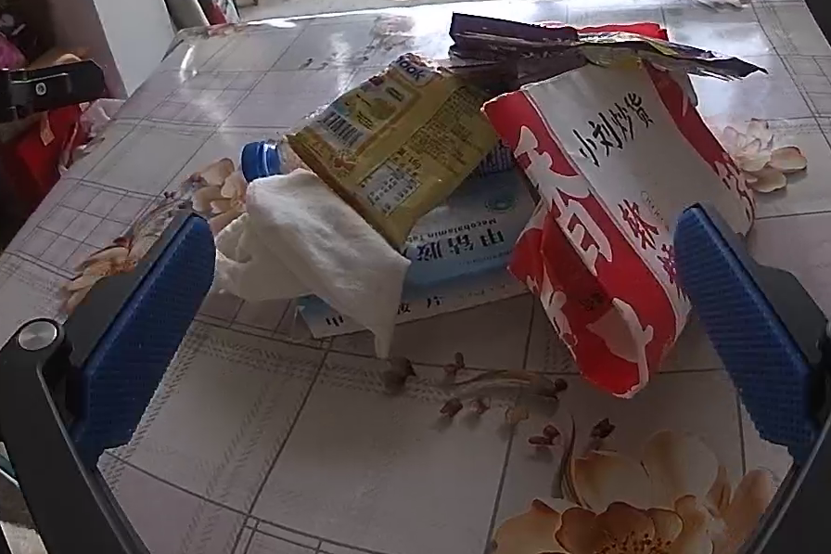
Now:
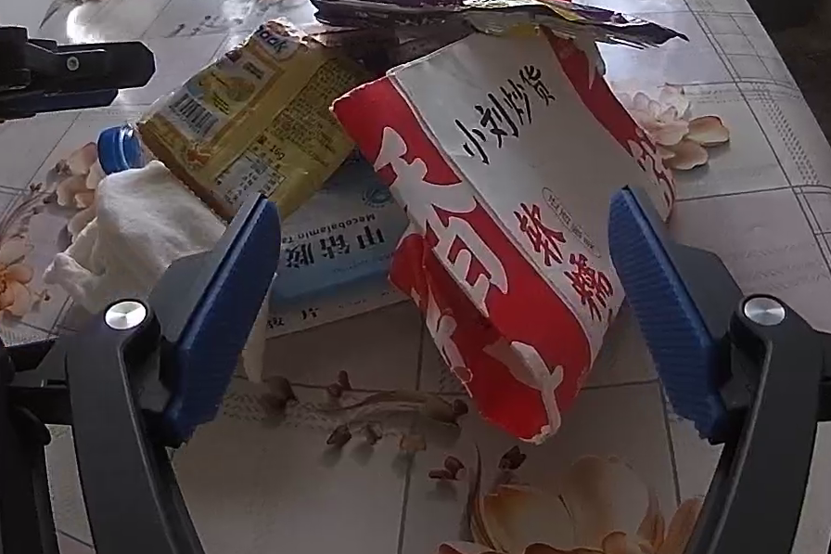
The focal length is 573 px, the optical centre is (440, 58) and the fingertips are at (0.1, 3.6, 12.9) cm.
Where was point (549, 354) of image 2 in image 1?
[643, 314]
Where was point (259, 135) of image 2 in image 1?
[399, 147]
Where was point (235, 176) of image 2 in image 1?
[376, 181]
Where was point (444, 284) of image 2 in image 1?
[560, 256]
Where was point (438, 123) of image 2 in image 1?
[560, 130]
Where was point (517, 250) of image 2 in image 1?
[621, 233]
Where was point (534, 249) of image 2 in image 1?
[634, 235]
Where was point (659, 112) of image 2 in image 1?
[745, 143]
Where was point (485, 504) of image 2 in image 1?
[576, 466]
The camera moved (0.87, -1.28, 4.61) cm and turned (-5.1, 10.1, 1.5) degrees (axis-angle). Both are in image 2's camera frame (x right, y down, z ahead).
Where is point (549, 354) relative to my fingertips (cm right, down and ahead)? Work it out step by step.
In image 1: (643, 314)
Lens distortion: large, but it mostly cancels out here
Corrected for the turn = (643, 314) rotated by (5.1, -10.1, -1.5) degrees = (536, 242)
Shift in y = 242 - 354 = -112 px
Pixels from centre = 242 - 58 = 184 px
Depth = (focal length × move down - pixels from centre × move ahead) / shift = (573 × (-1.28) - 184 × 4.61) / (-112) = (-733.44 - 848.24) / (-112) = -1581.68 / (-112) = 14.1 cm
Right of the camera ≈ 3.0 cm
Down from the camera ≈ 8.2 cm
From the fingertips = (right, down, depth) - fingertips = (3.0, 8.2, 14.1) - (0.1, 3.6, 12.9) = (2.9, 4.6, 1.2) cm
If I closed now, would that point be between the fingertips? no
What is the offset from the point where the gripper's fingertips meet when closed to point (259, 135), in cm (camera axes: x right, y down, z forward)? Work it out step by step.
In image 1: (399, 147)
Lens distortion: too large to triangulate
Estimated depth ≈ 24.9 cm
Right of the camera ≈ -8.2 cm
Down from the camera ≈ 3.5 cm
From the fingertips = (right, down, depth) - fingertips = (-8.2, 3.5, 24.9) - (0.1, 3.6, 12.9) = (-8.3, -0.1, 12.0) cm
If I closed now, would that point be between the fingertips? no
